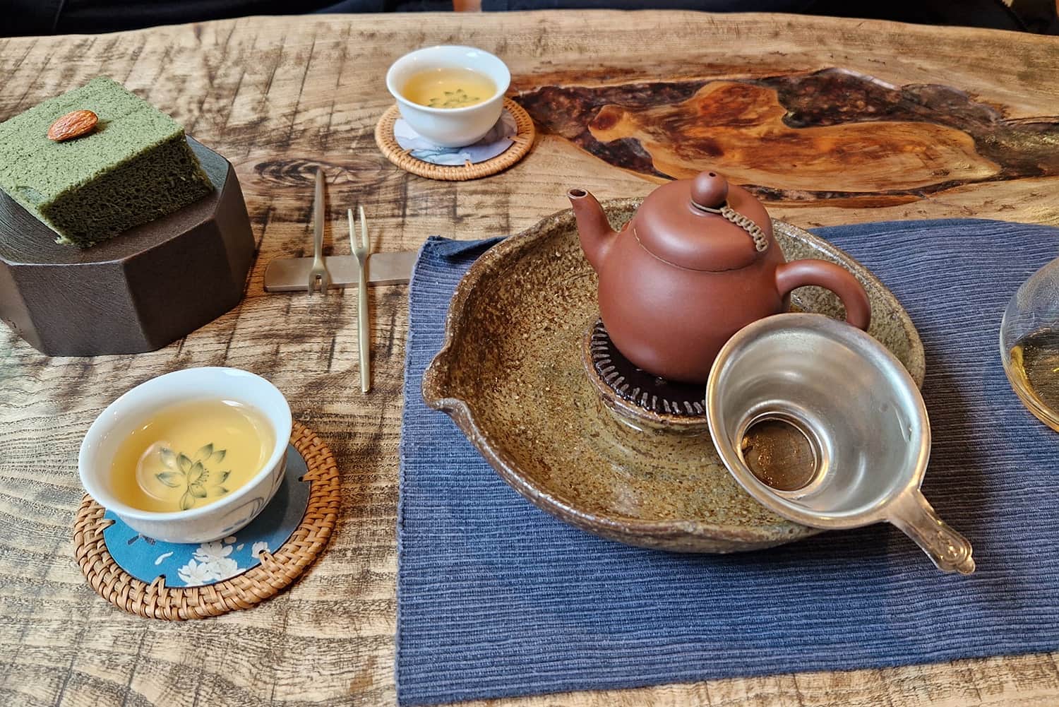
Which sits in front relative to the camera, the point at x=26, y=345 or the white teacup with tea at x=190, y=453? The white teacup with tea at x=190, y=453 is closer.
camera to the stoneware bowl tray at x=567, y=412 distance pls The stoneware bowl tray at x=567, y=412 sits about 424 millimetres away.
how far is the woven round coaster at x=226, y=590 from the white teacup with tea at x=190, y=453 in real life Approximately 53 millimetres.
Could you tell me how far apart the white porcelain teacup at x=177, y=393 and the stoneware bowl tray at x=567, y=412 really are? The distance is about 153 millimetres.
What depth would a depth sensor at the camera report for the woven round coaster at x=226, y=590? Somewhere near 375 millimetres.
